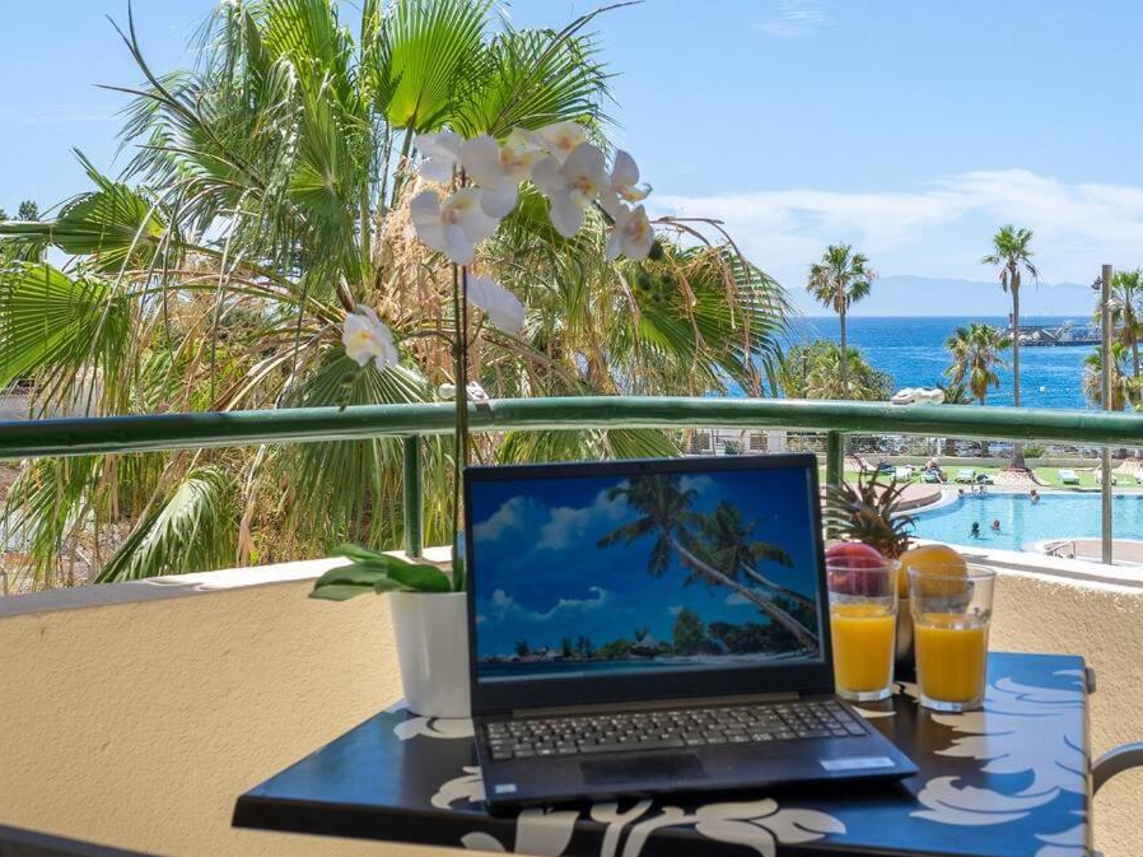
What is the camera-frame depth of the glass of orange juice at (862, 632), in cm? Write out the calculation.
Edge pixels: (861, 543), (861, 702)
True size parallel to the image plane ≈ 14.8 cm
Apparent size = 702 - 543 = 159 px
Focal length ≈ 1210 px
Distance = focal length × true size / apparent size = 1210 × 14.8 / 159 = 112.6 cm
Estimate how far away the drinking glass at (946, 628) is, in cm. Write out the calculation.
Edge pixels: (953, 569), (963, 712)
True size parallel to the image plane ≈ 13.1 cm
Apparent size = √((963 - 953)² + (712 - 569)²) = 143 px
Distance = focal length × true size / apparent size = 1210 × 13.1 / 143 = 110.8 cm
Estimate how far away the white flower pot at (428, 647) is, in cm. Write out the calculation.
Edge pixels: (426, 592), (432, 718)
True size parallel to the image plane ≈ 11.9 cm
Apparent size = √((432 - 426)² + (718 - 592)²) = 126 px
Distance = focal length × true size / apparent size = 1210 × 11.9 / 126 = 114.3 cm
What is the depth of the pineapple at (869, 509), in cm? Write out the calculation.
Edge pixels: (824, 518), (914, 518)
True size parallel to the image plane ≈ 9.6 cm
Apparent size = 914 - 824 = 90 px
Distance = focal length × true size / apparent size = 1210 × 9.6 / 90 = 129.1 cm
